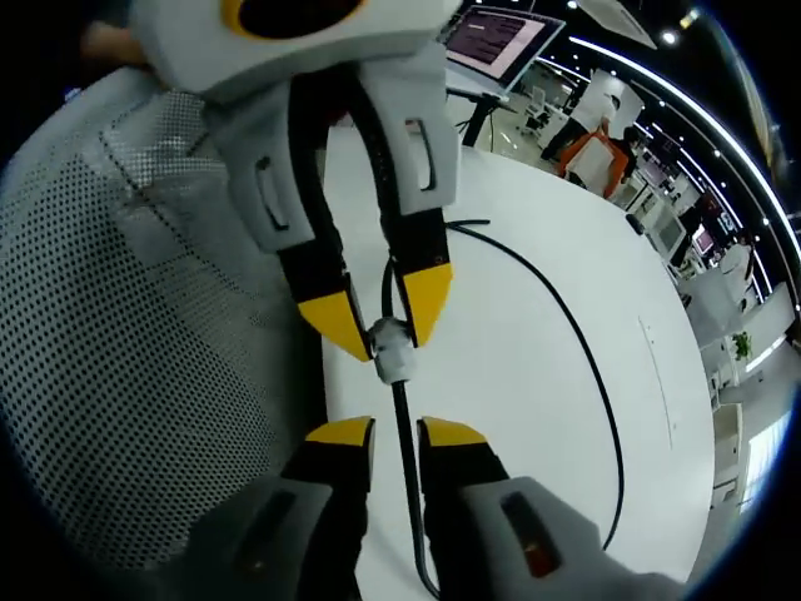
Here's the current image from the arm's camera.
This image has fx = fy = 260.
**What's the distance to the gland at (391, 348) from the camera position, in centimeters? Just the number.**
12.4

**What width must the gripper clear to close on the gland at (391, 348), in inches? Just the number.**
0.8

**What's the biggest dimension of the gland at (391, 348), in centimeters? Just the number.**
3.2

